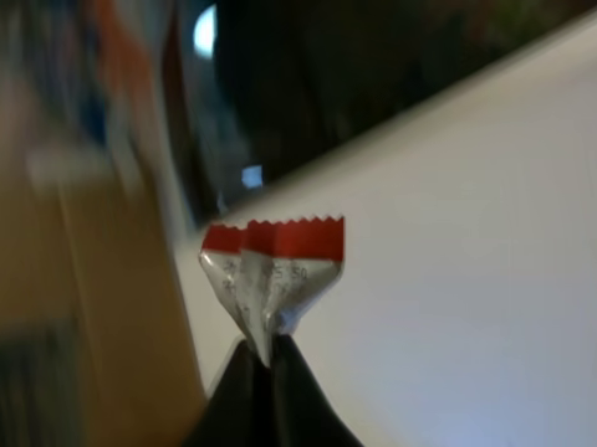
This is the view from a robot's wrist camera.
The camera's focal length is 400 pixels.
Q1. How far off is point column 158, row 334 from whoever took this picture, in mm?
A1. 889 mm

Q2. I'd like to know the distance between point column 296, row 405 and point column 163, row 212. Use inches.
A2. 37.0 in

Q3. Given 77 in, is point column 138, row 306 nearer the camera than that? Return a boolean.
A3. True

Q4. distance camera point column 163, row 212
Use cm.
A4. 94.4 cm

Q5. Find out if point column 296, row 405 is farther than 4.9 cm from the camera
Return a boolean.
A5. True

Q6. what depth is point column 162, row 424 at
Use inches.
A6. 34.3 in

